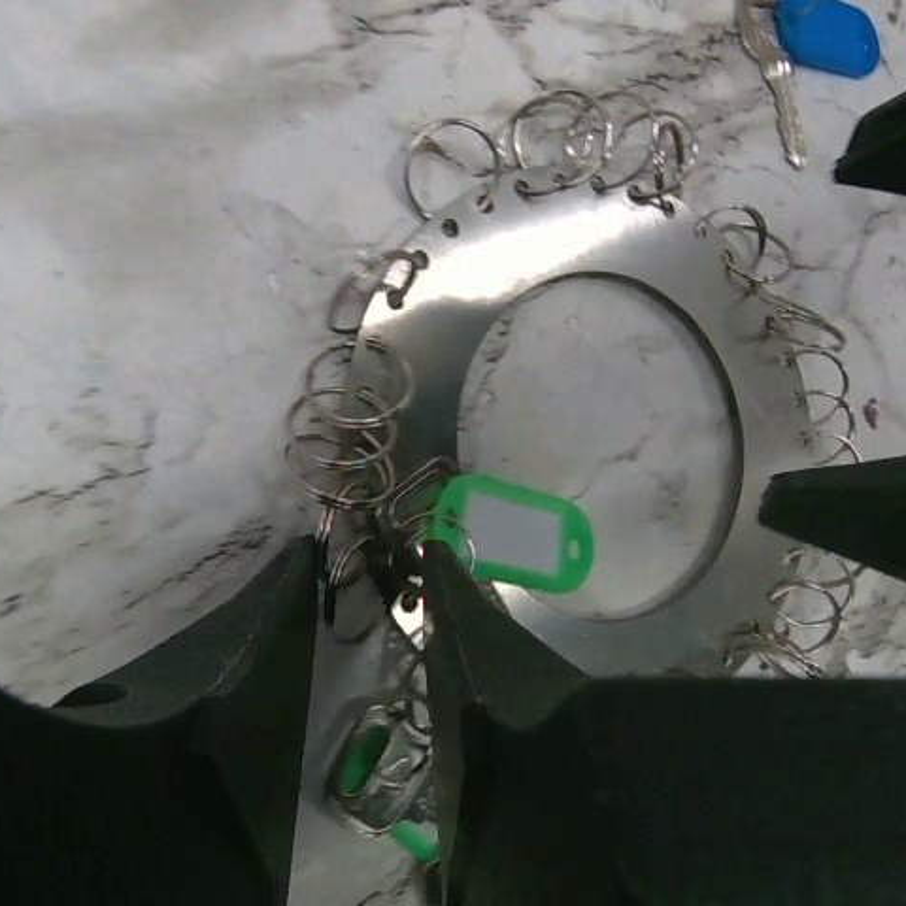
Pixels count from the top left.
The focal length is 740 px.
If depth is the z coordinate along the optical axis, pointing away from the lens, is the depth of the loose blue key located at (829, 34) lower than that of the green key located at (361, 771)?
no

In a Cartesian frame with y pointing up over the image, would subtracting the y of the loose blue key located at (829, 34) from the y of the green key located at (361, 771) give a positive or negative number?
negative

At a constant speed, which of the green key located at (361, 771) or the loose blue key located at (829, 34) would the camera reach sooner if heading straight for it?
the green key

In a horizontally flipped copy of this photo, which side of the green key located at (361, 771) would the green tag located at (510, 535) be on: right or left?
left

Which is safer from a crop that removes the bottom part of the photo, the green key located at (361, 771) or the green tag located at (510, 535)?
the green tag

